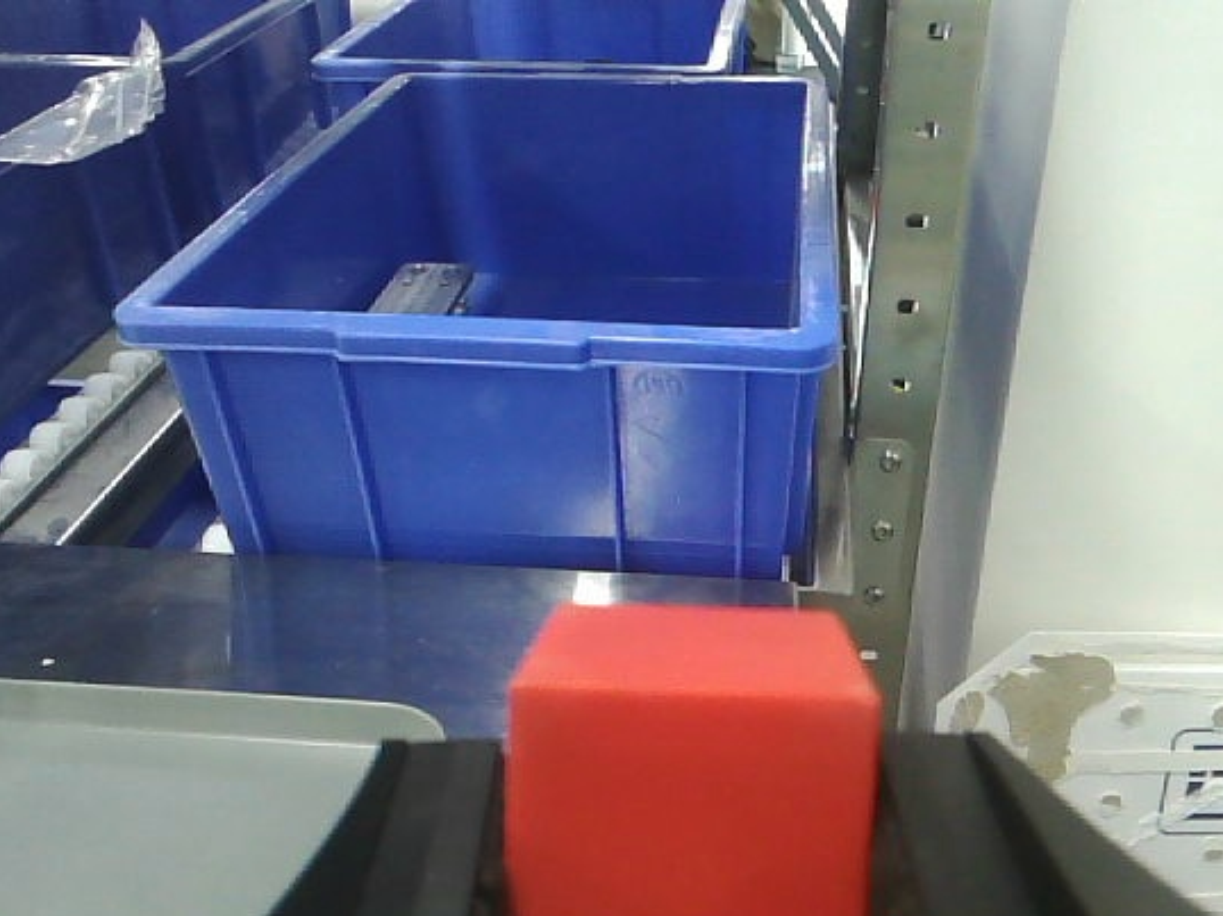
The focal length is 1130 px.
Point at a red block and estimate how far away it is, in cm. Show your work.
Position in the image: (692, 744)
Endpoints: (505, 806), (872, 827)
Apparent size = √((872 - 505)² + (827 - 806)²) = 368 px
Real size ≈ 3.2 cm
Distance from the camera = focal length · real size / apparent size = 1130 · 3.2 / 368 = 9.8 cm
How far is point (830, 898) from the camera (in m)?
0.101
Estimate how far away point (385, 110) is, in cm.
83.1
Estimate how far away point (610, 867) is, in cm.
9.8
